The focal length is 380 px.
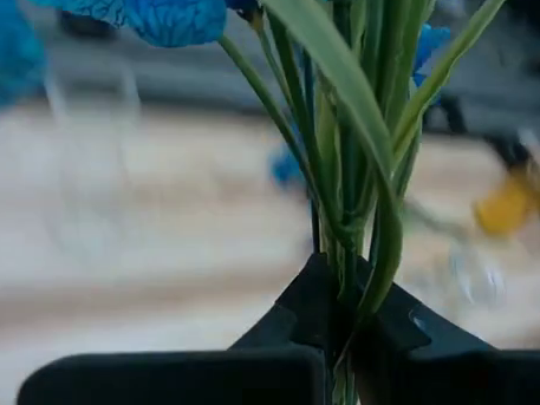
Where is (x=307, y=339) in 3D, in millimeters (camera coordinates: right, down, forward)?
(6, 22, 61)

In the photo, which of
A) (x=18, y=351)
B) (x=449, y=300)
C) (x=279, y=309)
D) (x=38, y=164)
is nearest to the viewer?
(x=279, y=309)

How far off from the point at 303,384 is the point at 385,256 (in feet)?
0.15

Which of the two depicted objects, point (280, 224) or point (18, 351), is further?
point (280, 224)

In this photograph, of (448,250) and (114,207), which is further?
(448,250)

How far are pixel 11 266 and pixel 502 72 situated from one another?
4332mm

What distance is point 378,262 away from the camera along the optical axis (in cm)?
7.7

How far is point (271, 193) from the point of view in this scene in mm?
426

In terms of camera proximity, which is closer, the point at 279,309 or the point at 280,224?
the point at 279,309

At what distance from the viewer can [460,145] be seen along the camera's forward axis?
65.1 cm

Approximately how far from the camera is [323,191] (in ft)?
0.28

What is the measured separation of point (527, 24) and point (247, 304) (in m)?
5.09

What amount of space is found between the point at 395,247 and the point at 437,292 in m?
0.40

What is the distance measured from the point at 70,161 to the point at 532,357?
0.39 metres

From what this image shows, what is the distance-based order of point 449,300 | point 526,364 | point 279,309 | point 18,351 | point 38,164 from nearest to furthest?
point 526,364 < point 279,309 < point 18,351 < point 38,164 < point 449,300

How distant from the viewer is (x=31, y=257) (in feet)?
1.00

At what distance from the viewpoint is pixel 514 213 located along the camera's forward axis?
19.42 inches

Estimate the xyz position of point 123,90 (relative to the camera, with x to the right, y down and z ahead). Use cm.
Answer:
(-15.7, -12.1, 42.8)

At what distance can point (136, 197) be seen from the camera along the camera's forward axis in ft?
1.20

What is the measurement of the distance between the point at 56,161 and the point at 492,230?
54.3cm

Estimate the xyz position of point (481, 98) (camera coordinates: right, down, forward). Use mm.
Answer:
(1746, -860, 3018)

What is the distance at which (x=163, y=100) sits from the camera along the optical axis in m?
0.44

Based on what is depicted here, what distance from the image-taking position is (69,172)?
357 mm
